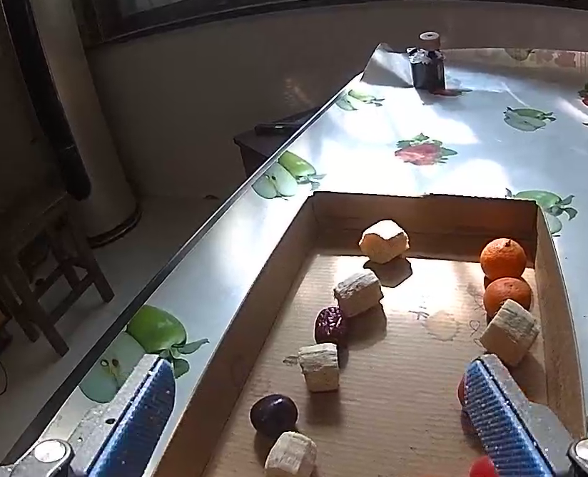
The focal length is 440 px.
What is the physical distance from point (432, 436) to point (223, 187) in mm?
1812

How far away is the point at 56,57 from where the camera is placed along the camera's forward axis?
4.906 ft

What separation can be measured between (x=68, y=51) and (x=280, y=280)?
174.7cm

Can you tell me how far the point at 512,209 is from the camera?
12.92 inches

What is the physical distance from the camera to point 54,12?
1.438 metres

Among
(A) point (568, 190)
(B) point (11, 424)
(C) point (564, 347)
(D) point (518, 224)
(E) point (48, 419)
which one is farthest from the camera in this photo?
(B) point (11, 424)

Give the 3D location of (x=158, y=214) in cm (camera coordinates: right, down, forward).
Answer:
(-65.7, -11.7, 205.0)

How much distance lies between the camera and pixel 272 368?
0.925 ft

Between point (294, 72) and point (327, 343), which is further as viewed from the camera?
point (294, 72)

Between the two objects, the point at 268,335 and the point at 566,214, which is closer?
the point at 268,335

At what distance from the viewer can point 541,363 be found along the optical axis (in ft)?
0.786

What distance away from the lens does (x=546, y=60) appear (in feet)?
2.064

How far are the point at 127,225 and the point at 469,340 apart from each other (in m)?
1.957

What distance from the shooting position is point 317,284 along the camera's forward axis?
1.128 ft

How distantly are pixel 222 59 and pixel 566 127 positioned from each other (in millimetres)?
1353

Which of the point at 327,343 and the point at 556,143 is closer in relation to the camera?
the point at 327,343

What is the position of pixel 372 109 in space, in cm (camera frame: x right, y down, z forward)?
(11.7, -19.6, 63.9)

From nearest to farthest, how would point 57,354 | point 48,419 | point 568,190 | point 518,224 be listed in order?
1. point 48,419
2. point 518,224
3. point 568,190
4. point 57,354

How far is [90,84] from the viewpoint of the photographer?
1713mm

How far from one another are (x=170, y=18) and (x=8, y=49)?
71.7 cm

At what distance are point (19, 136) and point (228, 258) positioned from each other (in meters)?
1.693

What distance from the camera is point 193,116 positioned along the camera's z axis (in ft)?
5.824

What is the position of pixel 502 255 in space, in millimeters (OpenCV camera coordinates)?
(150, 12, 292)
